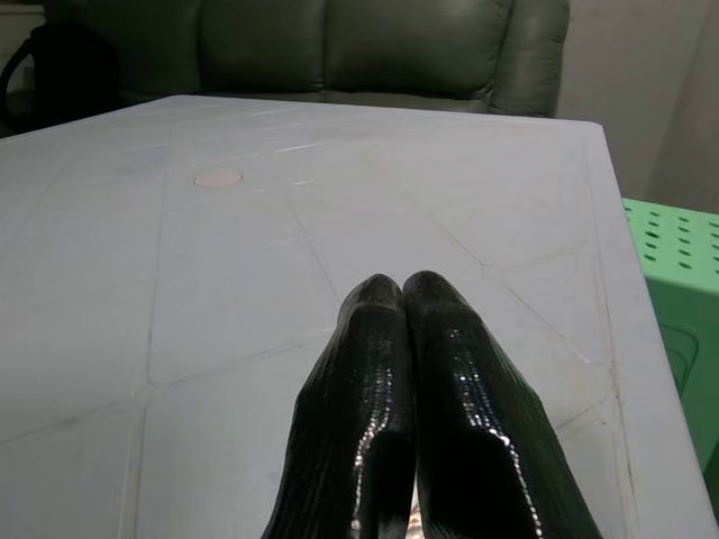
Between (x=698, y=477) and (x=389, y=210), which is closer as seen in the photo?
(x=698, y=477)

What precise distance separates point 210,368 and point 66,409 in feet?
0.208

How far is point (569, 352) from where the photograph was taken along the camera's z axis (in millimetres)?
235

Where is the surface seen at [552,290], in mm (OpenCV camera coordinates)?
(120, 17, 285)

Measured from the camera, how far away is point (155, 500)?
167 millimetres

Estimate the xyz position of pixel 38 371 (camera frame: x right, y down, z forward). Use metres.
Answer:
(-0.161, 0.054, 0.227)

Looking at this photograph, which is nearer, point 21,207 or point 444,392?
point 444,392

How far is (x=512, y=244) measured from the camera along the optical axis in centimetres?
33.9

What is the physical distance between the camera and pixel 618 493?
0.168m

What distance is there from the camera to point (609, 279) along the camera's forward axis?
0.295 metres

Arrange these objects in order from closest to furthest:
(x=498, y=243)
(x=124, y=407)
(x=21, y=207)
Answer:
(x=124, y=407), (x=498, y=243), (x=21, y=207)

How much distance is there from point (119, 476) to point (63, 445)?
0.033 m

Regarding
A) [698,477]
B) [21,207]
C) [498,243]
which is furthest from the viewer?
[21,207]

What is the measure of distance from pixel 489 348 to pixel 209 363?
191 millimetres

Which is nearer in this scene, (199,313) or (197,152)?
(199,313)

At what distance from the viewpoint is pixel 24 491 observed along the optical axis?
17.2 centimetres

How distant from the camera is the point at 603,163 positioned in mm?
505

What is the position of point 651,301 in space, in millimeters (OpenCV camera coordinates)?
(174, 23, 273)

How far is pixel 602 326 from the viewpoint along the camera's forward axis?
0.253 m

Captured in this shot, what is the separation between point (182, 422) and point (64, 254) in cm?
20.6

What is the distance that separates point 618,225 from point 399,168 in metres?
0.216

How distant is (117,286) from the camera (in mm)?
293

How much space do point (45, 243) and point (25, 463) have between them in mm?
218
